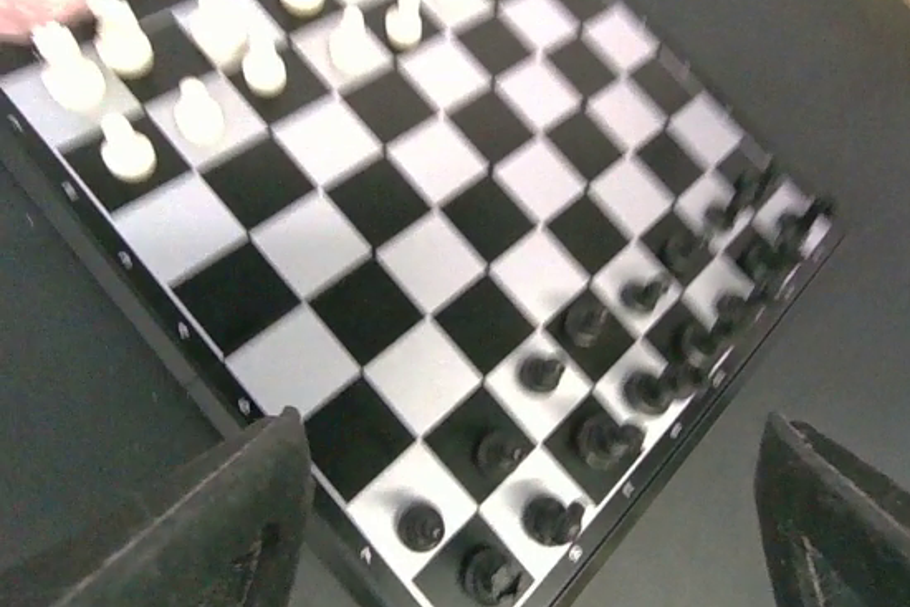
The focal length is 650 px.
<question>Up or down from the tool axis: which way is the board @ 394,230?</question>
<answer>down</answer>
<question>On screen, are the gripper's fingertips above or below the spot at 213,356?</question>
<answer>below</answer>
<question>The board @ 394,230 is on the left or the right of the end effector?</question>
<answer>left</answer>
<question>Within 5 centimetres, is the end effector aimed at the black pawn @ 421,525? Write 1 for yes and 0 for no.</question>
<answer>0</answer>
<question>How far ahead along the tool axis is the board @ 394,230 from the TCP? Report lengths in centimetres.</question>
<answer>15.6 centimetres</answer>
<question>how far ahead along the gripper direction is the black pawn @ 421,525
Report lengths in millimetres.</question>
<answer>76 millimetres</answer>
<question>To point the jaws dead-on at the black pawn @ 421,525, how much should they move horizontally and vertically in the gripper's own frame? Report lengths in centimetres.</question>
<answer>left 3.8 centimetres; down 10.7 centimetres</answer>
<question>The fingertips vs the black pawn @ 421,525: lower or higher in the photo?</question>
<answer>higher</answer>
